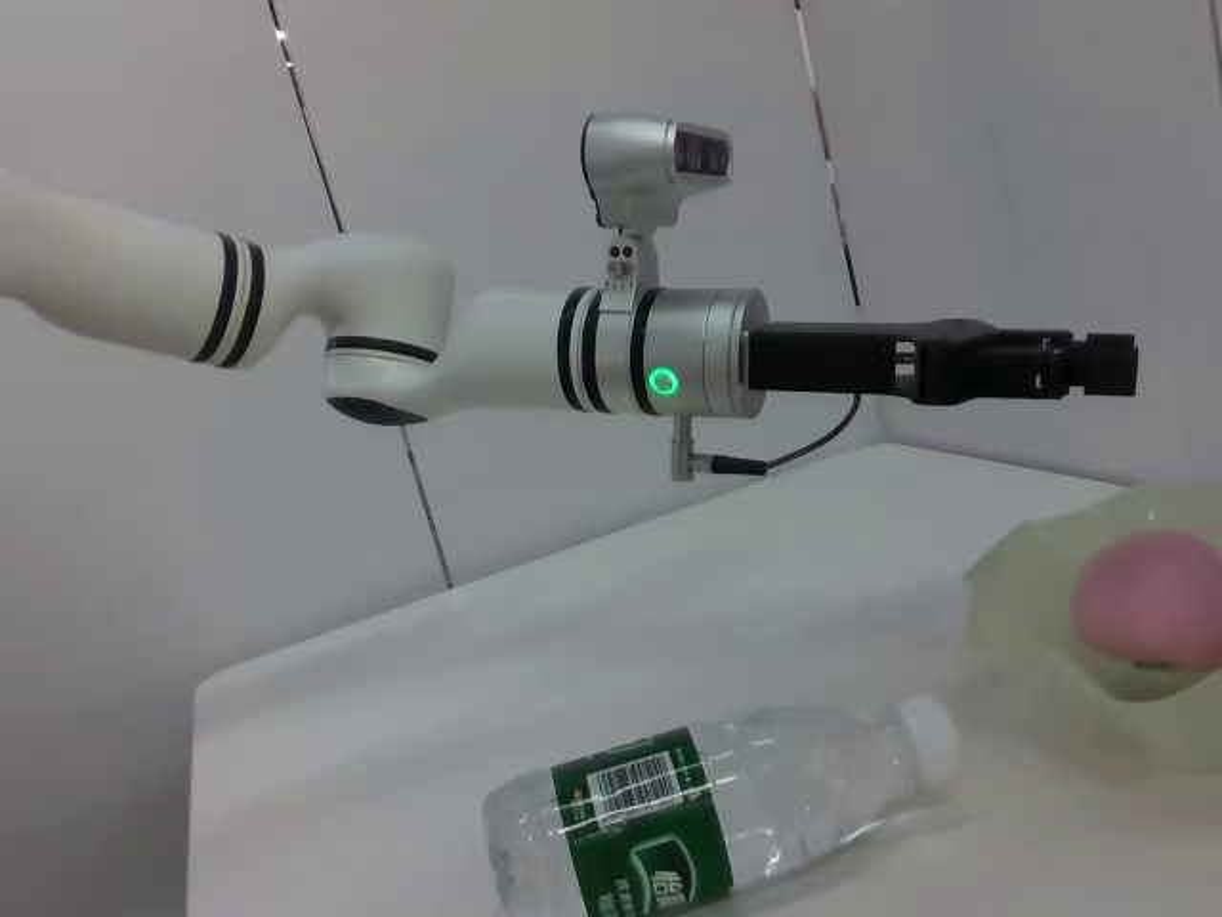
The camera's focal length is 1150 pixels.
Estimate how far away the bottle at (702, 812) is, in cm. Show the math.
Real span ≈ 17.2 cm
Endpoints: (496, 873), (954, 739)
Span in the image = √((954 - 496)² + (873 - 739)²) = 477 px
Depth = focal length · real span / span in the image = 1150 · 17.2 / 477 = 41.5 cm
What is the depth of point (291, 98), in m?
0.84
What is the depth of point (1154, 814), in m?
0.41
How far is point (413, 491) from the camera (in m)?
0.91
